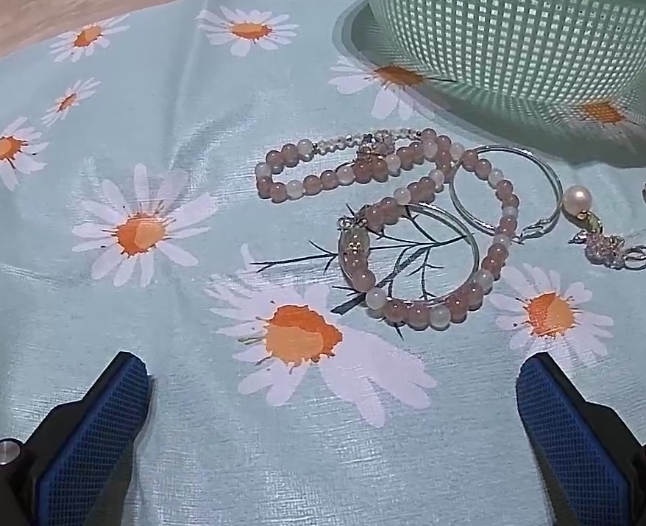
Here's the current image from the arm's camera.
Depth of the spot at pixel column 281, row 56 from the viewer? Approximately 21.0 centimeters
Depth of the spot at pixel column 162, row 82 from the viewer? Approximately 20.1 centimeters
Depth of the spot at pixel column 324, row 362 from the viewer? Approximately 11.4 centimeters
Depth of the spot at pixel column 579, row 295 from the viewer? Approximately 12.1 centimeters
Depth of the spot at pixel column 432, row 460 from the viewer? Approximately 9.6 centimeters
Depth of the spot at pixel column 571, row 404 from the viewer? Approximately 8.1 centimeters
